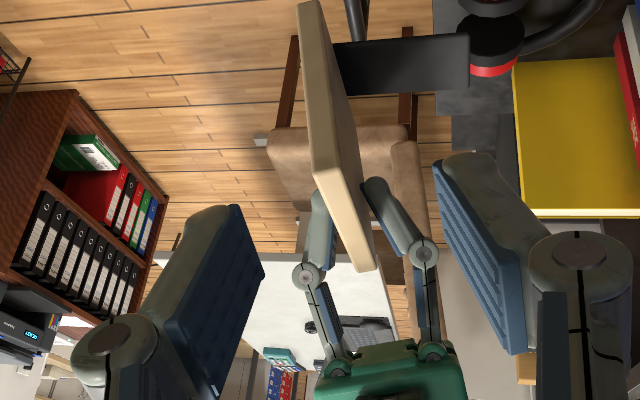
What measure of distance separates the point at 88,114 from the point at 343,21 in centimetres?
119.6

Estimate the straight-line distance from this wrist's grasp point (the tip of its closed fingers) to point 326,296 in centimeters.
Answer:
16.1

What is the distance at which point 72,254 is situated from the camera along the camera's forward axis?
88.69 inches

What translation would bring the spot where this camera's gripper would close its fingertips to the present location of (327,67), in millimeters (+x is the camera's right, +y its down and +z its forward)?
(-2, -67, 111)

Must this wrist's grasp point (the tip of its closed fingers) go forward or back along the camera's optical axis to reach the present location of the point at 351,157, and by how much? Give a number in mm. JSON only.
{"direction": "forward", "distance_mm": 136}

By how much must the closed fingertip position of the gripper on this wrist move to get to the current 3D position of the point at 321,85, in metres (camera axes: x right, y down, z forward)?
(-0.005, -0.058, 0.105)

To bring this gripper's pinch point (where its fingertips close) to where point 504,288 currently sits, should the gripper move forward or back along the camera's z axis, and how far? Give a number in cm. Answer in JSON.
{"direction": "back", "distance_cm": 3.4}

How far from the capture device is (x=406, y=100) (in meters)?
1.619

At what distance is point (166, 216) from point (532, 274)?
10.698ft

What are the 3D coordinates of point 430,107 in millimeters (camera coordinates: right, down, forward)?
(423, -354, 2106)

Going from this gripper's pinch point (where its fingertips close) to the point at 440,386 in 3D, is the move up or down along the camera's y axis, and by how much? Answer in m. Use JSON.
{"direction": "down", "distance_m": 0.076}

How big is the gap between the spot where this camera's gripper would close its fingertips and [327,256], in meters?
0.153

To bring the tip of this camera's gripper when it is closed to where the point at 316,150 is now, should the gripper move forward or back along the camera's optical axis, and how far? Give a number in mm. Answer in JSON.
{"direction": "forward", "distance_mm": 89}

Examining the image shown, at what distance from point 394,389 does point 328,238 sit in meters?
0.079

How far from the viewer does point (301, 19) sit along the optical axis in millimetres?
255

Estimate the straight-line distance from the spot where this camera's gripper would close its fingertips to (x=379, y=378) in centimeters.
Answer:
15.5

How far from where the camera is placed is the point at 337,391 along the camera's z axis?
26.2cm

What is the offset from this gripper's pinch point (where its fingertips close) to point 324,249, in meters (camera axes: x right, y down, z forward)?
(-0.003, 0.015, 0.151)

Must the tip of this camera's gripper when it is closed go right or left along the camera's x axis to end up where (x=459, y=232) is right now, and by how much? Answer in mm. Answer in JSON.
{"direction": "right", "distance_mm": 23}

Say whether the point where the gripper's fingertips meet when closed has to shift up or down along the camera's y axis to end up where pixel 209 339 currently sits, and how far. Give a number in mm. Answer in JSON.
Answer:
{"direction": "down", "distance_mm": 18}
